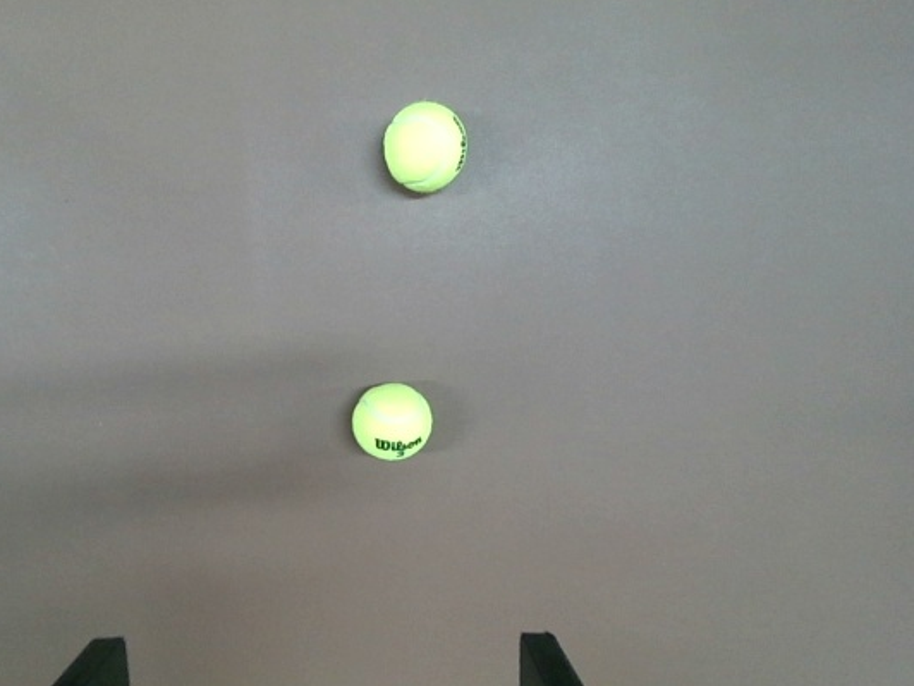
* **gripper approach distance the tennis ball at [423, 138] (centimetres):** 37.1
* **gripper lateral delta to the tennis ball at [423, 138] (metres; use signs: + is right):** 0.056
